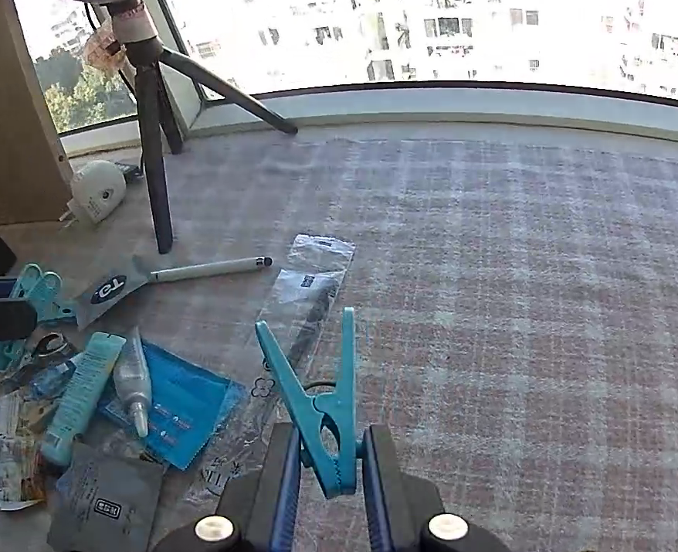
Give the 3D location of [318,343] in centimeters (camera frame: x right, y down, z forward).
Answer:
(-1.3, 4.3, 30.3)

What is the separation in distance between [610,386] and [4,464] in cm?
41.7

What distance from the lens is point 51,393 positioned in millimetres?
300

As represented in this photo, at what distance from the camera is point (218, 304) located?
34.6 centimetres

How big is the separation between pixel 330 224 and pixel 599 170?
236 millimetres

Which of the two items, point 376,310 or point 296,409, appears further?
point 376,310

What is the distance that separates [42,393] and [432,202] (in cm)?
33.5

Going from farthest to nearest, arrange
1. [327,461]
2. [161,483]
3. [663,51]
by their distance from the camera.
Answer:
[663,51], [161,483], [327,461]

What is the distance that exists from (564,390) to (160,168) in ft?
1.156

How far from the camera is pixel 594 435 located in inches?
8.72

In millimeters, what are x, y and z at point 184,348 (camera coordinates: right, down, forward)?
(-110, 51, 325)

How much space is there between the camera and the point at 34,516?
0.253 meters

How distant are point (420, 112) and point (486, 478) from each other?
0.342 meters

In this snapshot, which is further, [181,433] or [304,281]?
[304,281]

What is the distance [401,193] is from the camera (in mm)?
383

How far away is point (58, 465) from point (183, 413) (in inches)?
4.13

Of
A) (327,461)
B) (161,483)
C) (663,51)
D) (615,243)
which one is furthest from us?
(663,51)

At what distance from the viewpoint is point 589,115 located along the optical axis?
0.388 m

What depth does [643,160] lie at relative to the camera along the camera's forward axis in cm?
35.4

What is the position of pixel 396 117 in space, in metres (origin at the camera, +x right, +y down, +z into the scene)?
(0.057, -0.158, 0.452)

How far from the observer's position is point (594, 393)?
9.35 inches

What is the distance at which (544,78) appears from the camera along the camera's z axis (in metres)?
0.407

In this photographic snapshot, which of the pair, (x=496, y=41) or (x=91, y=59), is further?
(x=496, y=41)
